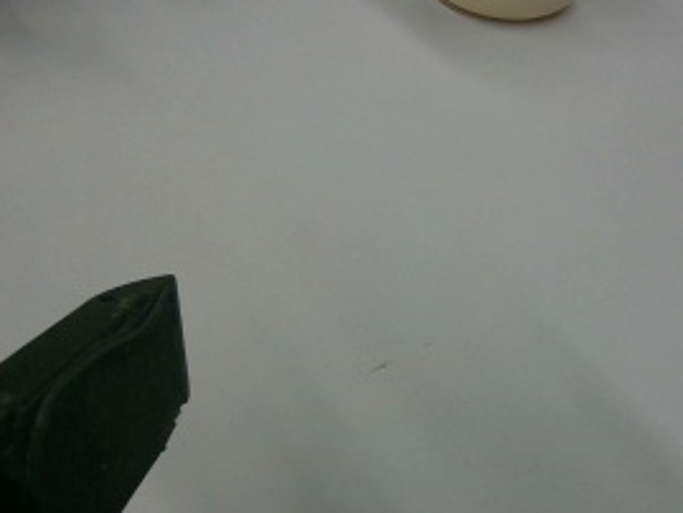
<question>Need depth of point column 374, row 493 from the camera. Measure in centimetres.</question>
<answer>It's 16.2 centimetres away.</answer>
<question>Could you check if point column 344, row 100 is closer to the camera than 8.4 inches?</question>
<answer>No.</answer>
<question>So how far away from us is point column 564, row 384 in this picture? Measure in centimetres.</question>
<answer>Looks like 18.2 centimetres.</answer>
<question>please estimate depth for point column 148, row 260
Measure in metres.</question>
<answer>Its depth is about 0.219 metres.</answer>
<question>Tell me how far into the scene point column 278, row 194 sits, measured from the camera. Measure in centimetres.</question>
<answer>Estimated at 24.0 centimetres.</answer>
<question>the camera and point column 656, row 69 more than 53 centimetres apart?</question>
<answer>No.</answer>
